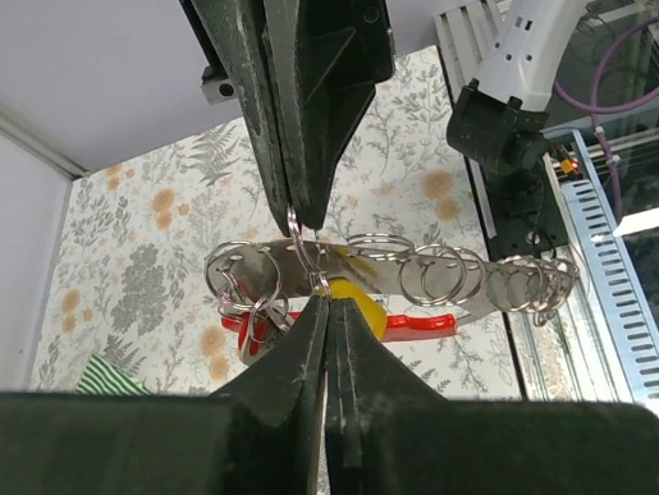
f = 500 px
At what distance from the camera does pixel (78, 73) appear? [inches]
31.4 in

Please identify which of pixel (407, 102) and pixel (625, 389) is nearest the camera.
pixel (625, 389)

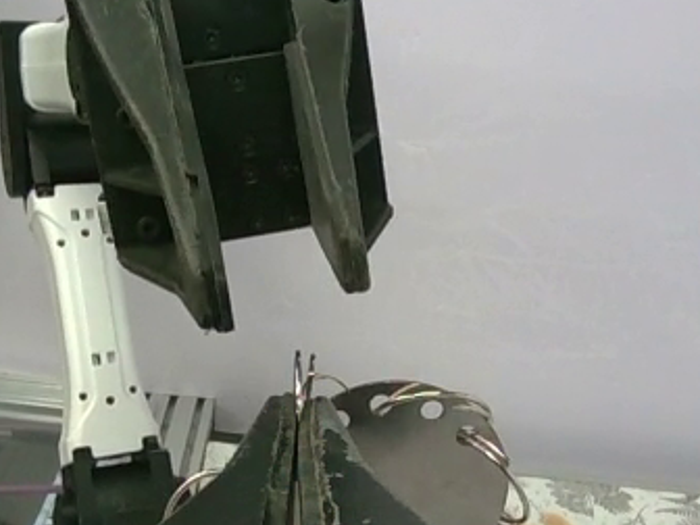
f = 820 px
At what distance from the camera does pixel (526, 242) appear? [inches]
32.7 in

Please identify which of pixel (334, 192) and pixel (661, 7) is nearest the camera.
pixel (334, 192)

